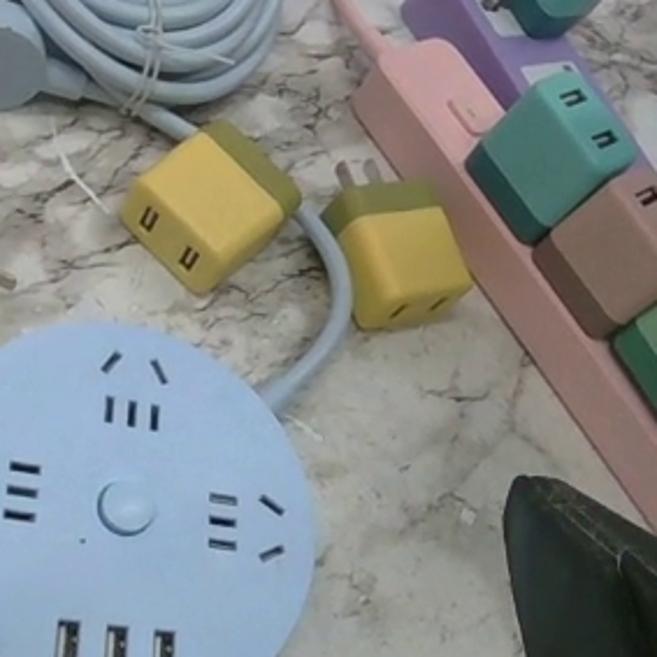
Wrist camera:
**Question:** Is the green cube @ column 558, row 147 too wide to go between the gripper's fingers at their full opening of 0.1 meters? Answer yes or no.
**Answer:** No.

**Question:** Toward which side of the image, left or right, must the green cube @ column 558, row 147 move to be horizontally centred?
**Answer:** Left.

